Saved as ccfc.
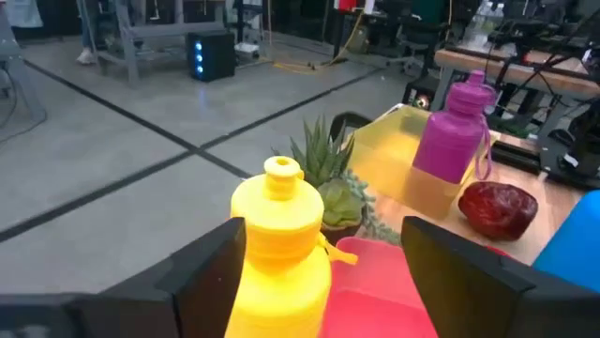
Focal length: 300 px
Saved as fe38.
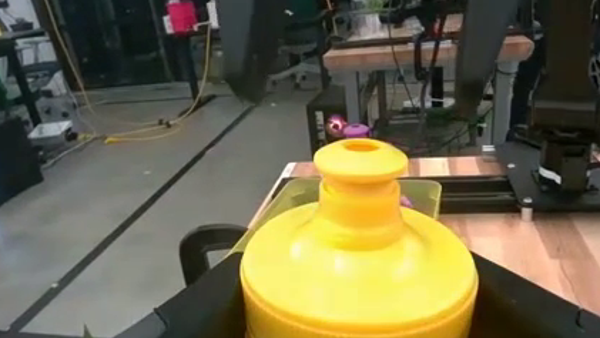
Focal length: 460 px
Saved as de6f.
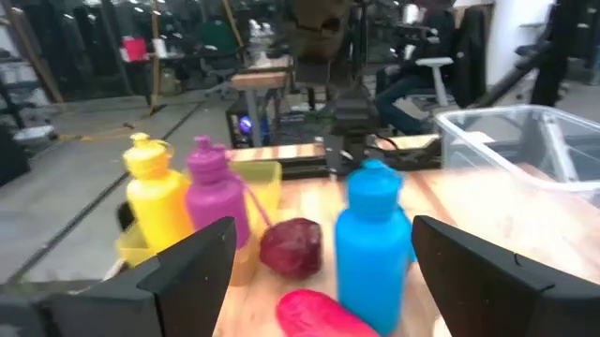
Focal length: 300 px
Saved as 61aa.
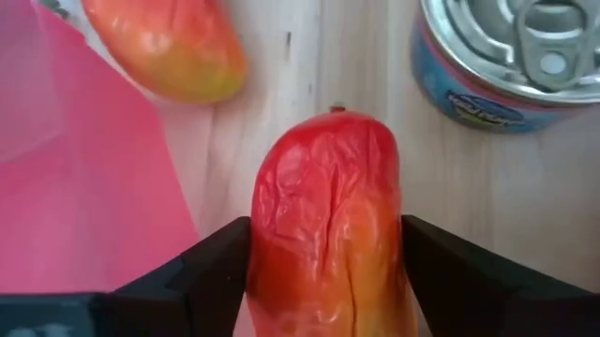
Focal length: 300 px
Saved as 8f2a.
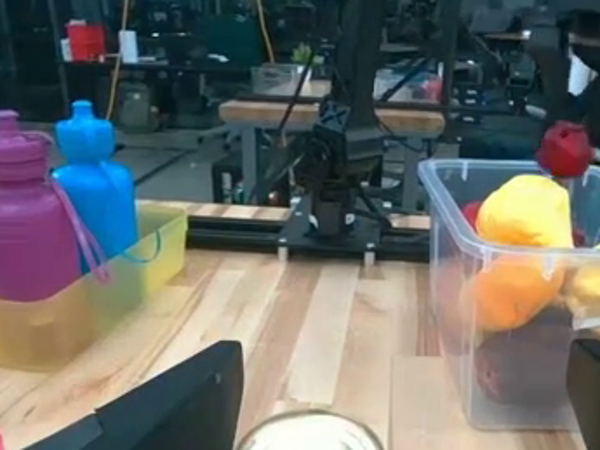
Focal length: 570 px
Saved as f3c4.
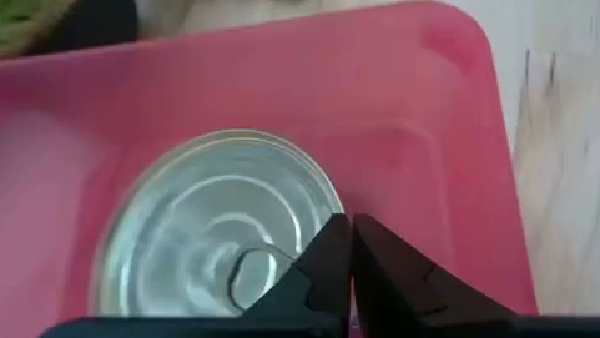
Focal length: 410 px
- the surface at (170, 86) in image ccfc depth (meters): 3.3
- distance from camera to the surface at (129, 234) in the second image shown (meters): 2.5
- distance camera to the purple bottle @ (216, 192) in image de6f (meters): 0.4
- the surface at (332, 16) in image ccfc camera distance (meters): 4.9
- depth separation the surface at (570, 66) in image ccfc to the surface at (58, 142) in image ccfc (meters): 0.5
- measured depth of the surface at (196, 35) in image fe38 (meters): 4.0
